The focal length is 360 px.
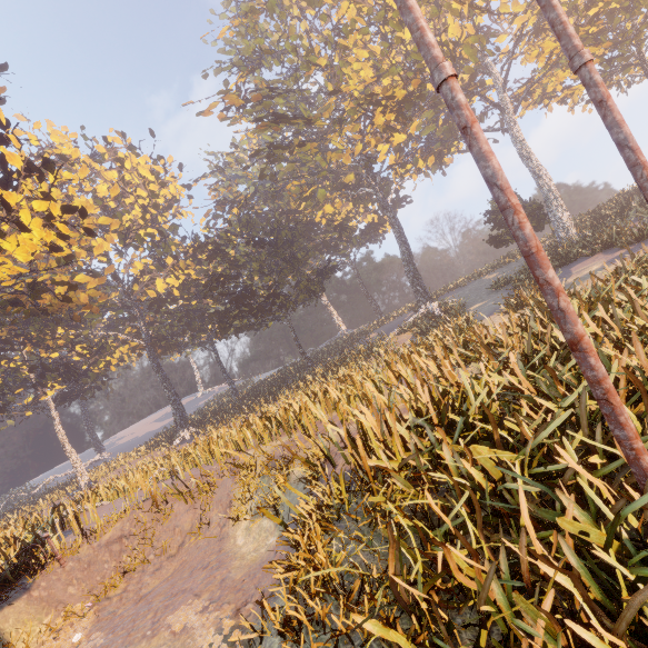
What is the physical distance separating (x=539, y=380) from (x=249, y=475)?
26.9 ft

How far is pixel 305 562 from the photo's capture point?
417 cm

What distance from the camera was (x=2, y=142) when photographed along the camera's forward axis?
15543 mm

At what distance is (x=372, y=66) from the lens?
1156 inches

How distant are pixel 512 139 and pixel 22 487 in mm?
98237

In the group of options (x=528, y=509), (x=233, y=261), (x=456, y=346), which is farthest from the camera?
(x=233, y=261)

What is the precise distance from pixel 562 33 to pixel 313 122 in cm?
2658

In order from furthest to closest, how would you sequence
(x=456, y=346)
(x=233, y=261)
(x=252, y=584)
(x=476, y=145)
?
1. (x=233, y=261)
2. (x=456, y=346)
3. (x=252, y=584)
4. (x=476, y=145)

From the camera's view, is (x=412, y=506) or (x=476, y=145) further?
(x=412, y=506)

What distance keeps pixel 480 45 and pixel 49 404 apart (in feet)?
175

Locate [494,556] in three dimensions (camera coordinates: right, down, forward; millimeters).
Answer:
(1631, 2223, 3370)

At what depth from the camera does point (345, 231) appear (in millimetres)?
44455

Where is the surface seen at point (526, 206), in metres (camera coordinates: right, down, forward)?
(16.62, -9.67, 28.97)

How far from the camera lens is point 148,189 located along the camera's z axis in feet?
134

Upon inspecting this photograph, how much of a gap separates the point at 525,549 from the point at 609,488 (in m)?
1.17

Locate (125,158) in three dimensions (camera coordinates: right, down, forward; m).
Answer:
(-22.15, -18.48, 40.11)

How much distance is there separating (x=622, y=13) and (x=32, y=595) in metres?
40.4

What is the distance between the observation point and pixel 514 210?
300cm

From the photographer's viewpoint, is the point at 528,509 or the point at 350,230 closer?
the point at 528,509

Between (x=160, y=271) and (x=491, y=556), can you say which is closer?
(x=491, y=556)

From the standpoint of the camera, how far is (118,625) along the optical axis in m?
7.56

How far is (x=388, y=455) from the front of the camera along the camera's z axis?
552cm

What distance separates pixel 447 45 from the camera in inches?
1011
